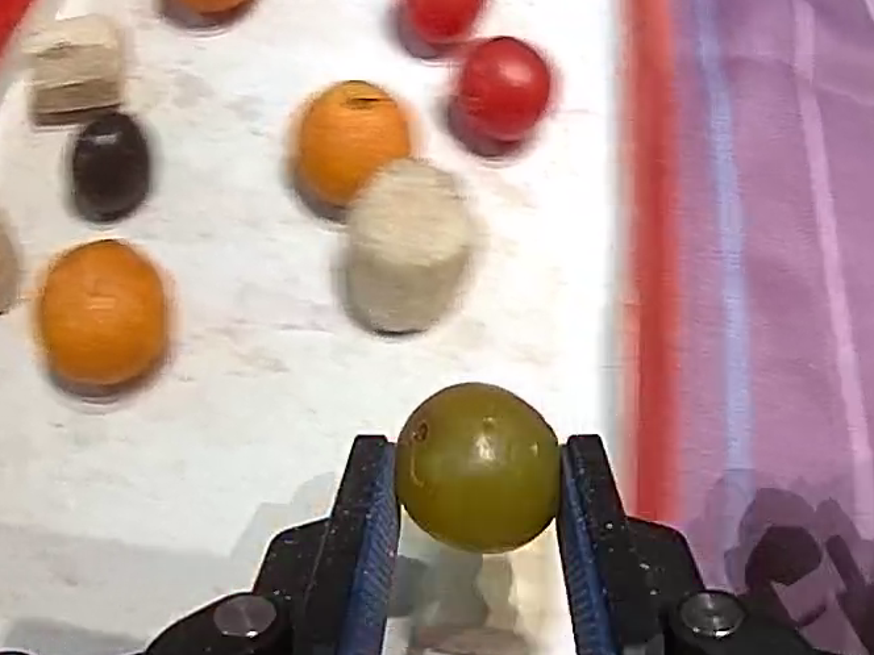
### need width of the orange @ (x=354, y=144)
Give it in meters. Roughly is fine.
0.03 m, roughly.

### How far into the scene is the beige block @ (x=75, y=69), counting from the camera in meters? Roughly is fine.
0.20 m from the camera.

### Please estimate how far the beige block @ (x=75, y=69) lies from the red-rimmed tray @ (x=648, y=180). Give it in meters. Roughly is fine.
Estimated: 0.17 m.

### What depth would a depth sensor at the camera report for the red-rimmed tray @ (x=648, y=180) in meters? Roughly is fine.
About 0.23 m.

